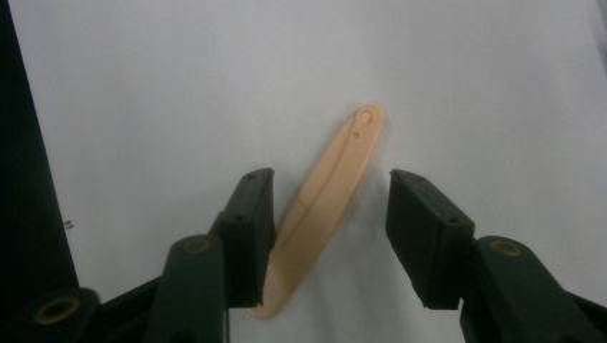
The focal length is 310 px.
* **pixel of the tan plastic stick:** column 322, row 207
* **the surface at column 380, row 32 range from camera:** 117 mm
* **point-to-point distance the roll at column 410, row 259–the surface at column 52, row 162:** roll not found
